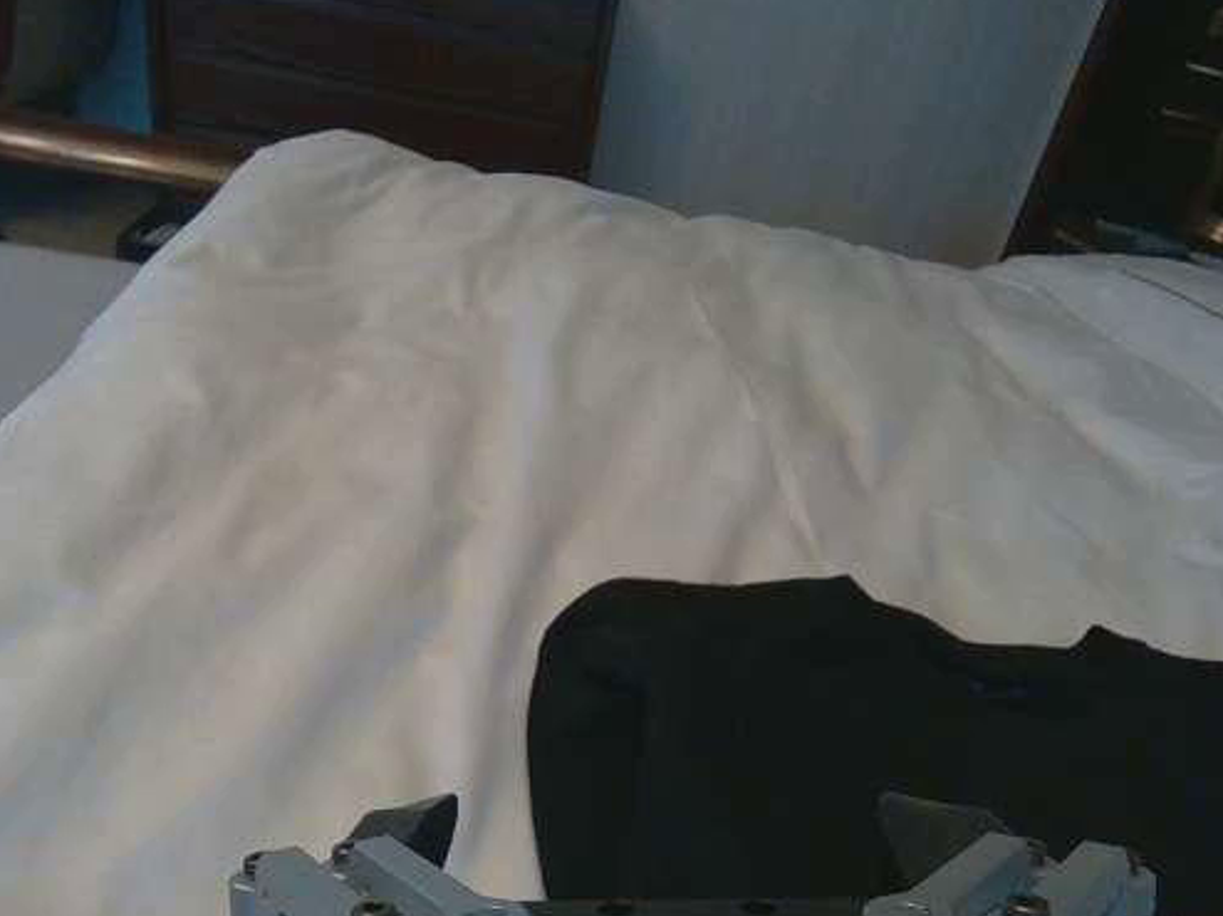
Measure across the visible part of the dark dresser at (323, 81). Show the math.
Real span ≈ 114.5 cm
Opposite edges: (152, 81), (602, 81)
Span in the image = 602 − 152 = 450 px
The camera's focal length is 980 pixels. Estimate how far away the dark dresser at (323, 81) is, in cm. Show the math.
Depth = focal length × real span / span in the image = 980 × 114.5 / 450 = 249.4 cm
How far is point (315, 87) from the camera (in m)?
2.496
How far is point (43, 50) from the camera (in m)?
2.323
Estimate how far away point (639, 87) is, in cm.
302.7
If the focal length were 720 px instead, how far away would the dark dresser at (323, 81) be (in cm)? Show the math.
Depth = focal length × real span / span in the image = 720 × 114.5 / 450 = 183.2 cm
